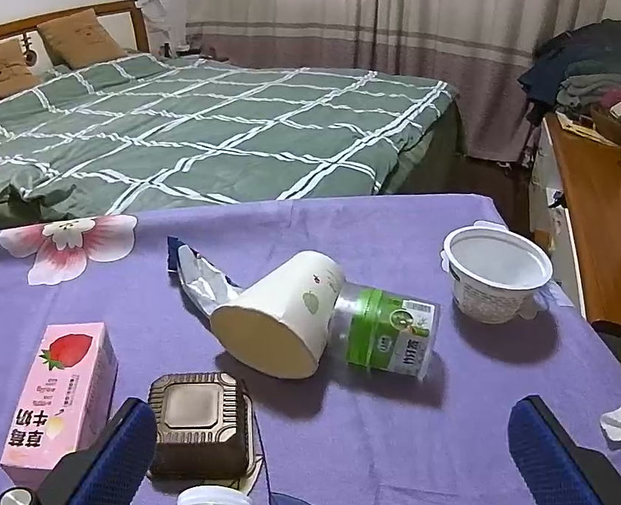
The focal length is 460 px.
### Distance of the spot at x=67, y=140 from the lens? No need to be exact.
It's roughly 1.4 metres from the lens.

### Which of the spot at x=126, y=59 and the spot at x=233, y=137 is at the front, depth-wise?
the spot at x=233, y=137

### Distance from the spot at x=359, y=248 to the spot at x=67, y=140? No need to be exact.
Best guess: 1.3 metres.

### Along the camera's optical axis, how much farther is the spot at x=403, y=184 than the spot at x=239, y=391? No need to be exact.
0.9 metres.

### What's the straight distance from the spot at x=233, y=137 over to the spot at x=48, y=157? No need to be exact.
They're about 0.6 metres apart.

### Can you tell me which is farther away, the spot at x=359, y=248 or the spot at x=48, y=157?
Looks like the spot at x=48, y=157.

